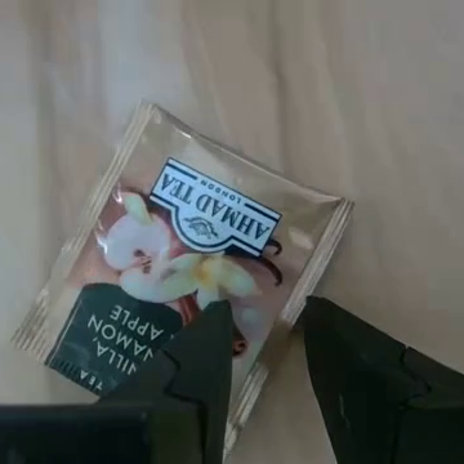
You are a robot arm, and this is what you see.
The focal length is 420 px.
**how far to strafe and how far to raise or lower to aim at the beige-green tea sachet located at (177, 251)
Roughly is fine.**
1 inch left and 1 inch up

